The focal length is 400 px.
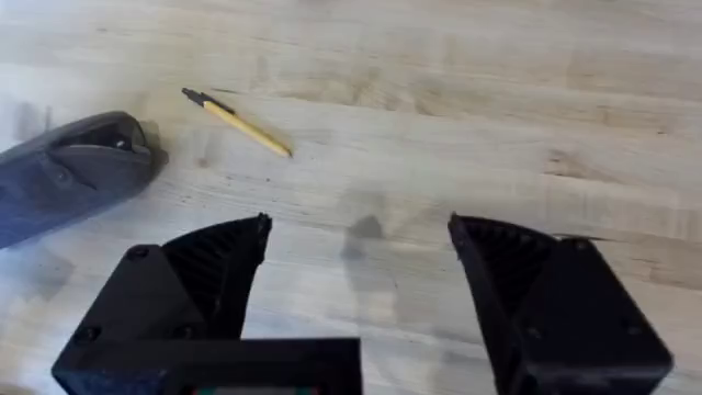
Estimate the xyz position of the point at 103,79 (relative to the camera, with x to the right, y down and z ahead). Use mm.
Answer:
(-297, -133, 473)

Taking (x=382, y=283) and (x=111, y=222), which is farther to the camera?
(x=111, y=222)

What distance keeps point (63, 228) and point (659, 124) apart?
2.151ft

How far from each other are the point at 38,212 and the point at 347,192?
0.318 meters

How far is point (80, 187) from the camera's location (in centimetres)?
40.5

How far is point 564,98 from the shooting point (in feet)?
1.359

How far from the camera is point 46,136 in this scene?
1.246 ft

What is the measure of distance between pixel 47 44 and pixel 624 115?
25.91 inches

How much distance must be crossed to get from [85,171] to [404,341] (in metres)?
0.361

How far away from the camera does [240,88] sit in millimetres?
453

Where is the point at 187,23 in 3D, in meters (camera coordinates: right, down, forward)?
(-0.196, -0.197, 0.468)

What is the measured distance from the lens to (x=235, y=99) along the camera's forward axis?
17.80 inches

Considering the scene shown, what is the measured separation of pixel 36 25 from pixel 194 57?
0.690 feet

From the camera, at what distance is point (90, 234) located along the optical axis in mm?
459

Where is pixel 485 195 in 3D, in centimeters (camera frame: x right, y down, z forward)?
(13.4, 0.4, 41.4)

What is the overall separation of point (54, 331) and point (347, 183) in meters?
0.373

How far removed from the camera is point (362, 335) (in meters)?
0.414

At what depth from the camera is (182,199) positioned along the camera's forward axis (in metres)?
0.449

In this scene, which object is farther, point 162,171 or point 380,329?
point 162,171

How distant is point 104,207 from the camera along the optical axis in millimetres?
459

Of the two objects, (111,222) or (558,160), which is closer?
(558,160)
